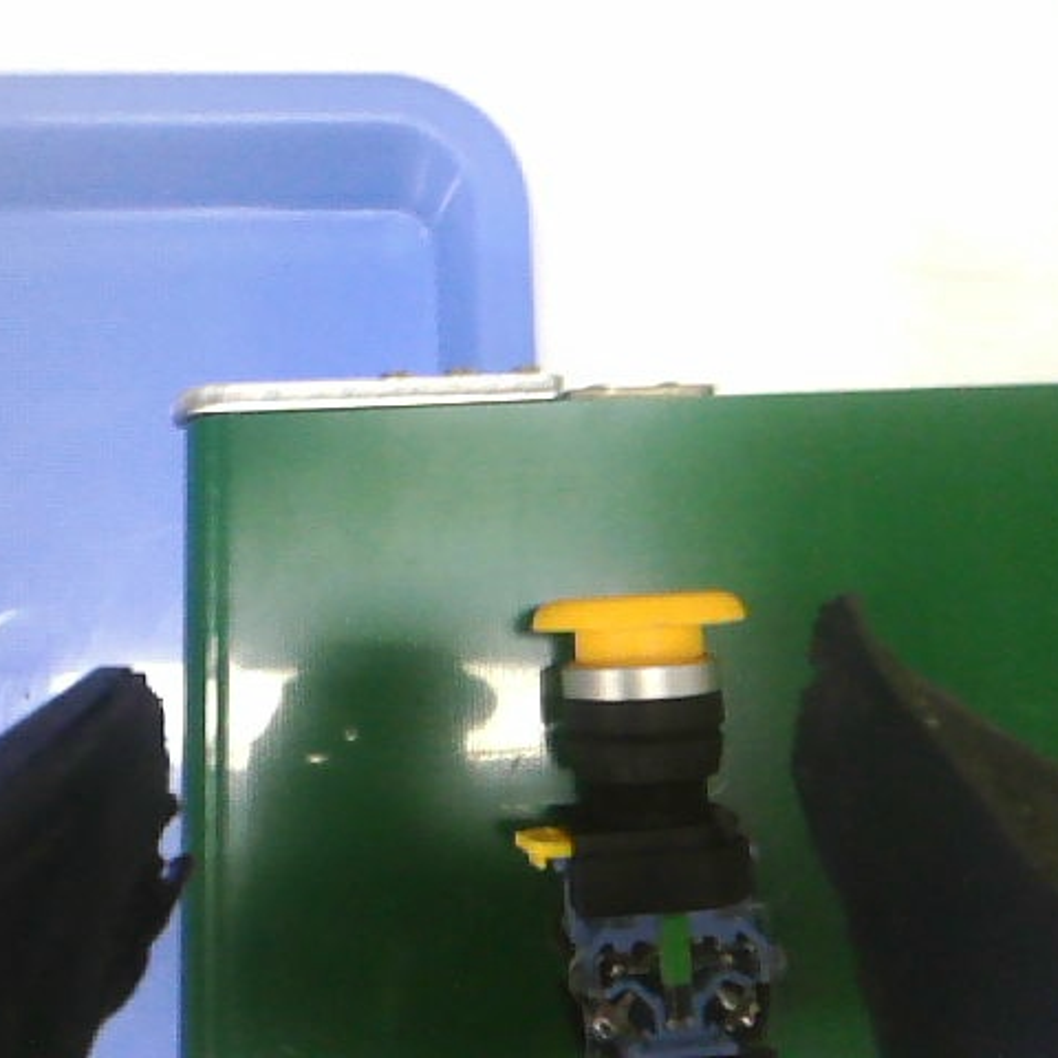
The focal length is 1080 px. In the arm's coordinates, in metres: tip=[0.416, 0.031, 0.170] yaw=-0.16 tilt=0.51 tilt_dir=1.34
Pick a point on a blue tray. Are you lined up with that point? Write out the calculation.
Blue tray: at (25, 258)
Where the gripper would land: (450, 730)
Gap right in the picture: about -0.111 m
Gap up in the picture: about 0.111 m
Picture right, in the arm's axes = (cos(yaw), sin(yaw)) = (cos(-0.16), sin(-0.16)) = (0.987, -0.159)
Picture up, in the arm's axes = (-sin(yaw), cos(yaw)) = (0.159, 0.987)
Move = gap right * picture right + gap up * picture up = -0.111 * (0.987, -0.159) + 0.111 * (0.159, 0.987) = (-0.092, 0.127) m
New position = tip + move = (0.416, 0.031) + (-0.092, 0.127) = (0.324, 0.158) m
Distance to move = sqrt((-0.092)^2 + 0.127^2) = 0.157 m
Lined up (within 0.02 m)? 0.157 >= 0.02, so no
